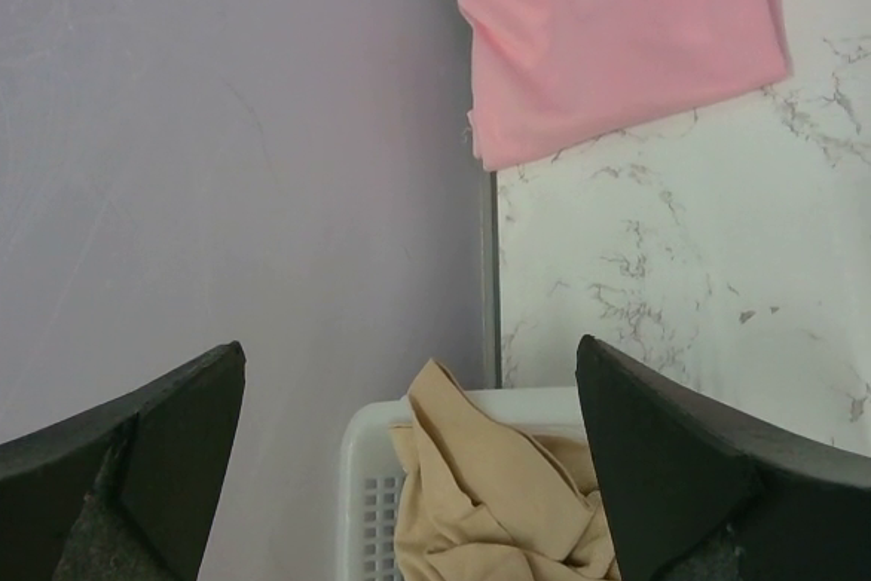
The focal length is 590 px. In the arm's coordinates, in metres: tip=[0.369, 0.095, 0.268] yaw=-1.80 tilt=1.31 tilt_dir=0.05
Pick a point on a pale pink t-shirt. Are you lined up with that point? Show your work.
Pale pink t-shirt: at (611, 26)
Going straight down, the gripper lands at: (747, 412)
Offset right in the image ≈ -0.029 m
Offset up in the image ≈ 0.252 m
Image right, in the arm's axes = (cos(yaw), sin(yaw)) = (cos(-1.80), sin(-1.80)) = (-0.227, -0.974)
Image up, in the arm's axes = (-sin(yaw), cos(yaw)) = (0.974, -0.227)
Move = offset right × image right + offset up × image up = -0.029 × (-0.227, -0.974) + 0.252 × (0.974, -0.227) = (0.252, -0.029) m
Target = tip + move = (0.369, 0.095) + (0.252, -0.029) = (0.621, 0.066) m
Distance to move = √(0.252² + (-0.029)²) = 0.254 m
Lined up (within 0.02 m)? 0.254 ≥ 0.02, so no
